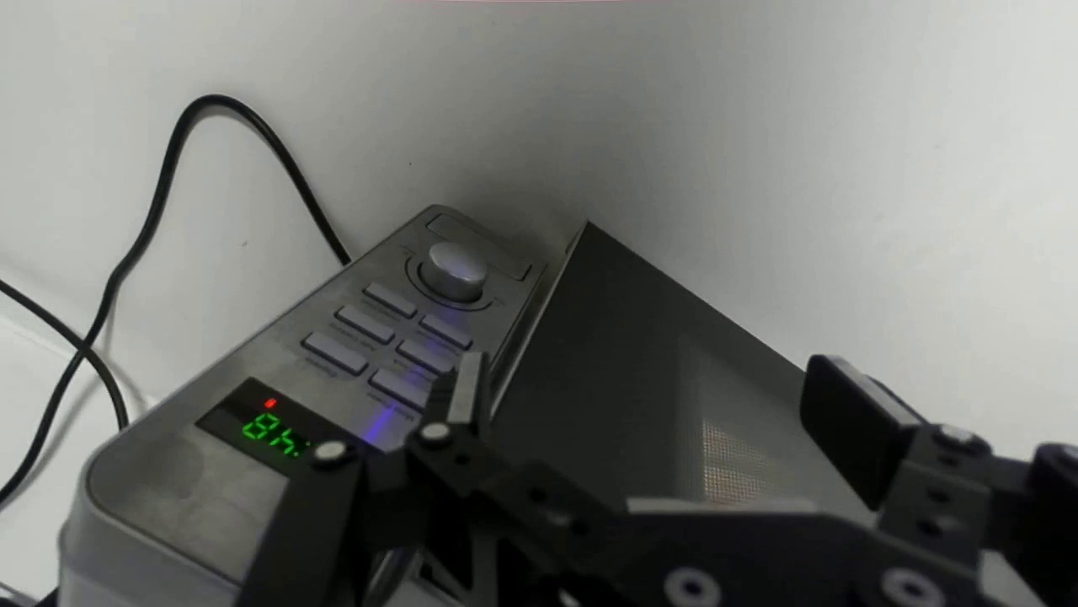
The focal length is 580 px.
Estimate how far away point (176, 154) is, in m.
0.387
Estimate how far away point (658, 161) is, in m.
0.318
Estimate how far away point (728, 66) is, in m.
0.290
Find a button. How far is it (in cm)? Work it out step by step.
Pixel: (320, 342)
Edge pixels: (308, 337), (363, 368)
Span in pixels = sqrt((363 - 308)^2 + (368 - 337)^2) = 63 px
Physical span: about 2.2 cm
Distance from the camera = focal length * physical span / span in pixels = 580 * 2.2 / 63 = 20.3 cm
